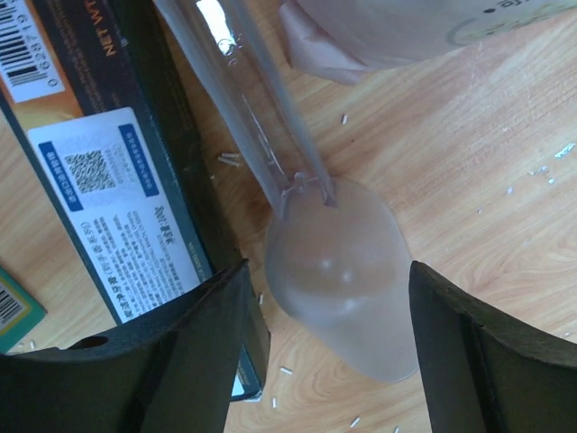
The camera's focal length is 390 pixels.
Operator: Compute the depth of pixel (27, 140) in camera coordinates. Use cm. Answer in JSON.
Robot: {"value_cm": 13.2}
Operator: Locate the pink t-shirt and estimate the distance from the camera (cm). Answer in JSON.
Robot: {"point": null, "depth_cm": null}
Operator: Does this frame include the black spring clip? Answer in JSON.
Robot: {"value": false}
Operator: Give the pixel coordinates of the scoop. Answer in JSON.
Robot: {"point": [341, 262]}
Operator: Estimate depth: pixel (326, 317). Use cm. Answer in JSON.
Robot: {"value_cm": 16.4}
